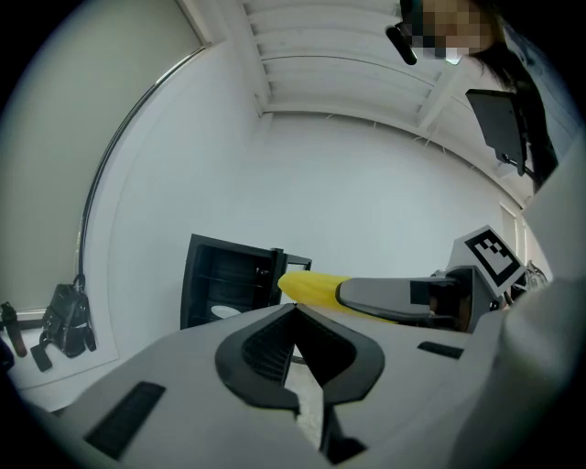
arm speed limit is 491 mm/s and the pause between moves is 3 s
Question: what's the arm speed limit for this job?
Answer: the arm speed limit is 491 mm/s.

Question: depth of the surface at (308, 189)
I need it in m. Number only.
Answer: 1.262

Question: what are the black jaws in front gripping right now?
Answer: nothing that i can see

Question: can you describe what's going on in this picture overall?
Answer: it's a wide fisheye view of a room with white walls and a white beamed ceiling, with black gripper jaws up front. there's an open black box-like thing, a grey part with a yellow tip and a square black and white marker near it. a dark bag sits off to the left, and a person with a blurred face is at the top right.

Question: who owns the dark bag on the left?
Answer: can't tell from the photo

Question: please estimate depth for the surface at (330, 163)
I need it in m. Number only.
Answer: 1.275

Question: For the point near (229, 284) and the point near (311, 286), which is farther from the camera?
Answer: point near (229, 284)

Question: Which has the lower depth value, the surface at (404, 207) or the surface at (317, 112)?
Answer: surface at (404, 207)

